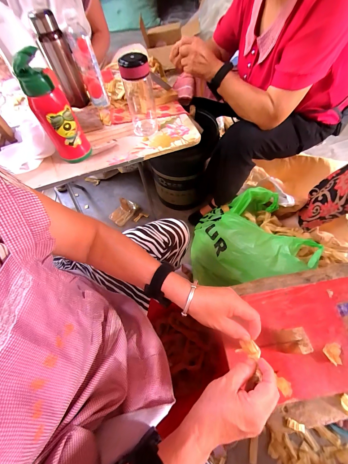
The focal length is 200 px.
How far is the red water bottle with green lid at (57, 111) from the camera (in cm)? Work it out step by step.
Endpoints: (21, 49), (79, 162)
Actual size ≈ 29.8 cm
Size in the image = √((79 − 21)² + (162 − 49)²) = 127 px
Distance = focal length × actual size / size in the image = 200 × 29.8 / 127 = 46.9 cm
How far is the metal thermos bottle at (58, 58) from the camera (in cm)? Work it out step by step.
Endpoints: (36, 11), (84, 107)
Actual size ≈ 33.6 cm
Size in the image = √((84 − 36)² + (107 − 11)²) = 107 px
Distance = focal length × actual size / size in the image = 200 × 33.6 / 107 = 62.8 cm
